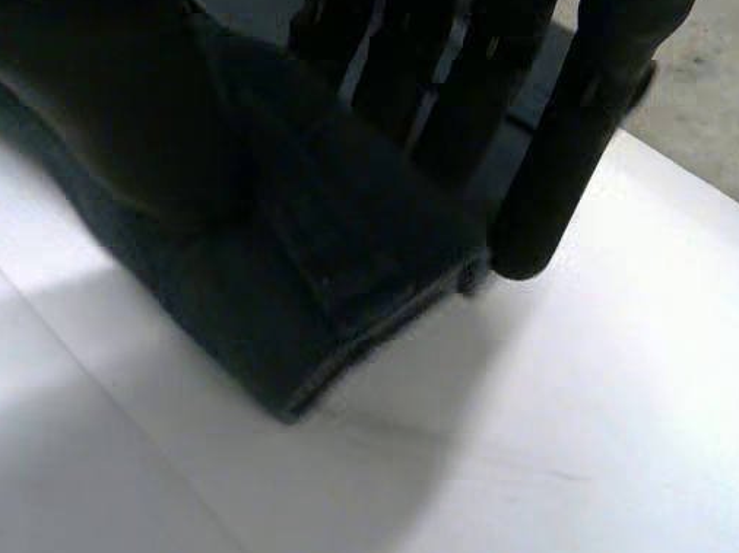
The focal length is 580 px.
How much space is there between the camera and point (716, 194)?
49.7cm

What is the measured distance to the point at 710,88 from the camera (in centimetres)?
49.8

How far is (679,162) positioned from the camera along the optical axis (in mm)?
528

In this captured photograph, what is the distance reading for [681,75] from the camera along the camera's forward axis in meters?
0.51

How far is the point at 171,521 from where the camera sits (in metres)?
0.14

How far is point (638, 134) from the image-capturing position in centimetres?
53.7

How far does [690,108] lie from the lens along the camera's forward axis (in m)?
0.51

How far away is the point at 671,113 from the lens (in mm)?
520

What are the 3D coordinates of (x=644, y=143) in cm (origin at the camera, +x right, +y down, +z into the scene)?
(25.1, -12.2, 53.2)

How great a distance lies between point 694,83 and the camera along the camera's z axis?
50.4cm
